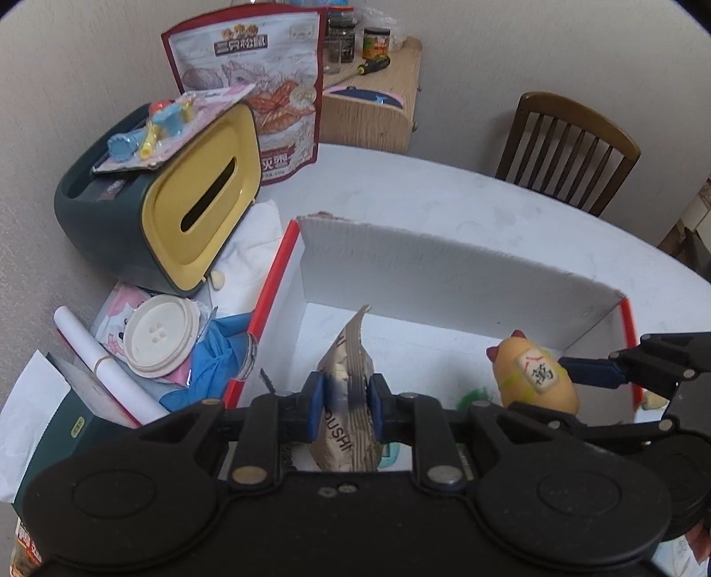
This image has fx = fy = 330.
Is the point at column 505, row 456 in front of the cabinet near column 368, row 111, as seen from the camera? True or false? True.
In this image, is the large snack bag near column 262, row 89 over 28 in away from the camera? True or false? False.
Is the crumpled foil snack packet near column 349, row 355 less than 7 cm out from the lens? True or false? False.
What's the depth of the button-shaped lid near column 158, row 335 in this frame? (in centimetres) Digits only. 26.7
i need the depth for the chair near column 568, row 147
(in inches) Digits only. 32.1
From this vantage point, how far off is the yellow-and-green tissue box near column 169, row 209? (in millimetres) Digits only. 231
